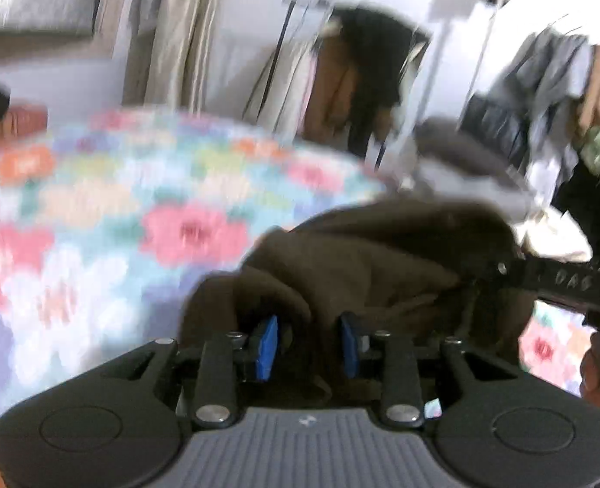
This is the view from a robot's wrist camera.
1. Depth reading at the spot at 414,163?
The camera is 69.4 centimetres from the spot at 414,163.
2. Let me know the depth of the spot at 105,11.
Close to 87.2 centimetres.
3. Give me the range from the camera to the spot at 448,369.
Somewhere near 7.7 centimetres.
4. Work out how far the spot at 319,116 is from the camera's viewpoint.
Roughly 116.8 centimetres from the viewpoint.
5. Which is closer to the camera if you compare the spot at 354,66 and the spot at 170,250?
That would be the spot at 170,250.
6. What is the distance between the spot at 170,250 and the spot at 105,11, measured point to point?
It comes to 123.7 centimetres.
7. Estimate the real-world distance between the spot at 409,369 and the spot at 448,369.
My estimate is 1.2 centimetres.
8. How far would I have to move to get from the spot at 354,66 to the spot at 414,163 in a straight line?
Estimated: 60.5 centimetres.
